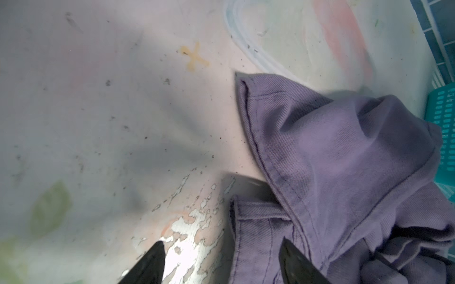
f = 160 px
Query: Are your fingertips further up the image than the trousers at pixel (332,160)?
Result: No.
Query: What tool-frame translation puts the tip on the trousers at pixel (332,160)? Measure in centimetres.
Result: Roughly 12.0 centimeters right, 0.4 centimeters up and 8.6 centimeters forward.
